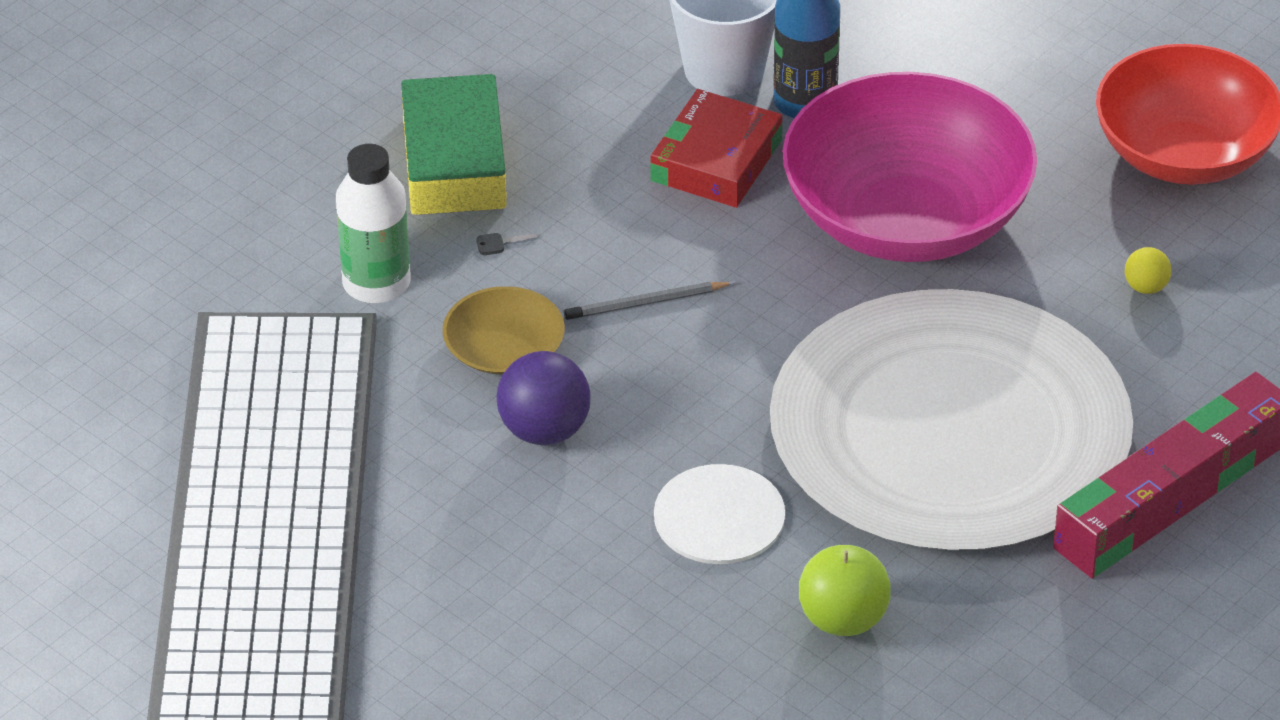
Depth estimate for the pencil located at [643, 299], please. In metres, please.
approx. 3.13 m
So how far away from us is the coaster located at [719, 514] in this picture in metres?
approx. 2.99 m
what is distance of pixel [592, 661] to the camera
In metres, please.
approx. 2.90 m
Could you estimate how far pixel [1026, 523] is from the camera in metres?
approx. 2.97 m
